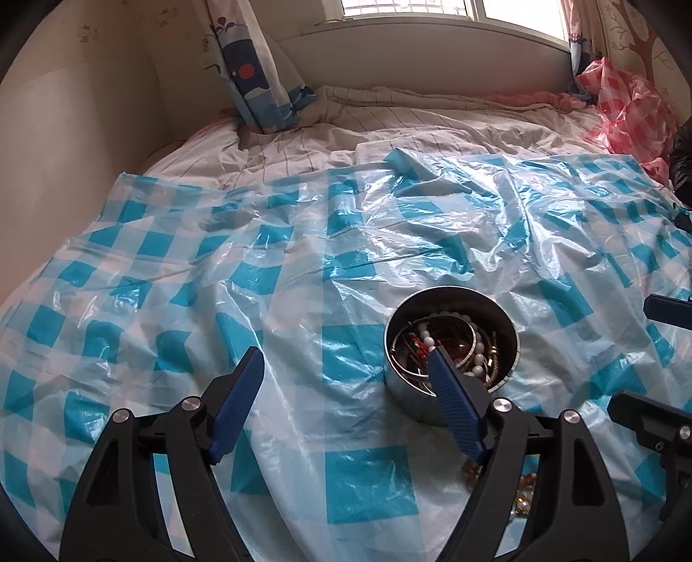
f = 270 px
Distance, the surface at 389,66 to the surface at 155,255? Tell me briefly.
Best guess: 38.4in.

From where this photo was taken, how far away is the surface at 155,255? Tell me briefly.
Maybe 13.9in.

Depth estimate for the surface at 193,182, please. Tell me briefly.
I'd estimate 19.9in.

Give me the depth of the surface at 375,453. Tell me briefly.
Maybe 6.0in.

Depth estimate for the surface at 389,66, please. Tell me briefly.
Looks like 29.2in.

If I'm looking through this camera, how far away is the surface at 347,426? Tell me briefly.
I'd estimate 6.7in.

